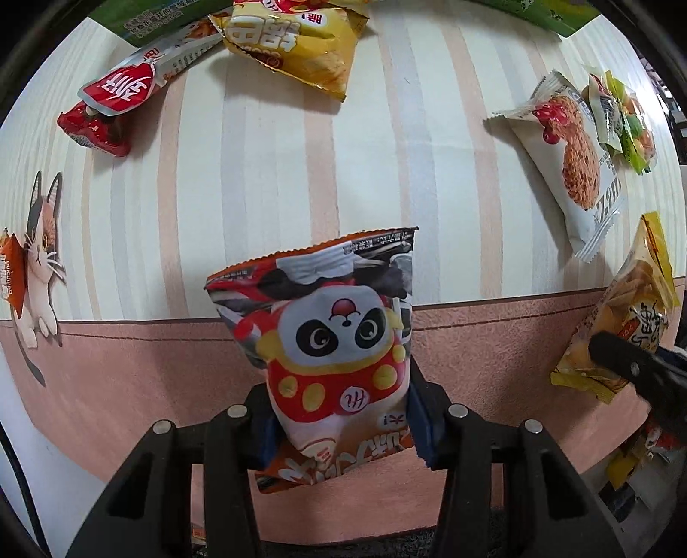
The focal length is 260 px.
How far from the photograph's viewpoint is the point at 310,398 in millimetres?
74

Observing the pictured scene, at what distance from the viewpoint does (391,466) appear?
0.430 feet

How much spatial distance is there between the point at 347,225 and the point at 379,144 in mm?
38

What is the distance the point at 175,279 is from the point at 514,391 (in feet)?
0.634

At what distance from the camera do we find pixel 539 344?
12.1 cm

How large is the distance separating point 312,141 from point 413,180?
4.5 cm

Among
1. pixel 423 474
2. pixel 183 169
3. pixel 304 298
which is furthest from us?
pixel 423 474

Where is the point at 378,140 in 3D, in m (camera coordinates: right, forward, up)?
(0.013, 0.097, 0.062)

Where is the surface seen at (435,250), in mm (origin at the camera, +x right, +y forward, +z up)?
(37, 107, 16)

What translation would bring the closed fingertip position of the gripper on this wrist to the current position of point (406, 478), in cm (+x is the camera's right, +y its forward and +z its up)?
(3.8, 0.3, -8.5)

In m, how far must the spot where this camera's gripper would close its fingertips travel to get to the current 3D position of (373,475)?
0.081

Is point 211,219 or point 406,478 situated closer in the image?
point 211,219

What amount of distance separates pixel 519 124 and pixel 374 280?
0.380 feet

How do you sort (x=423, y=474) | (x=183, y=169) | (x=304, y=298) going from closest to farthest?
1. (x=304, y=298)
2. (x=183, y=169)
3. (x=423, y=474)

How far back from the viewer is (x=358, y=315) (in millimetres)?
75

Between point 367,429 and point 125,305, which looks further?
point 125,305

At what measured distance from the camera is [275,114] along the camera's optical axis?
9.4 centimetres

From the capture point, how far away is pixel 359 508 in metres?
0.138

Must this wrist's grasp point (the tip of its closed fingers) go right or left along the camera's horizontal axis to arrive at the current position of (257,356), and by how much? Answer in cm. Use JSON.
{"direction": "left", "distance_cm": 2.6}

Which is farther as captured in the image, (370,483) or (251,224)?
(370,483)

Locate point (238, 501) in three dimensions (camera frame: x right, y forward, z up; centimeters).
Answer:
(-2.4, 4.1, -4.7)

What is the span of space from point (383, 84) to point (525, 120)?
0.075 m

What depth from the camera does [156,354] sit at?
0.370 feet

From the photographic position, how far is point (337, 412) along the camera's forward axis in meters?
0.077

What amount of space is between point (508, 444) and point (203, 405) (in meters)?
0.143

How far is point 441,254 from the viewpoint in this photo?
0.107 metres

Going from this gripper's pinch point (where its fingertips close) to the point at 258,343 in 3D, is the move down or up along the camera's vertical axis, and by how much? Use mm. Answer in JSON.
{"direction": "up", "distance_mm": 19}
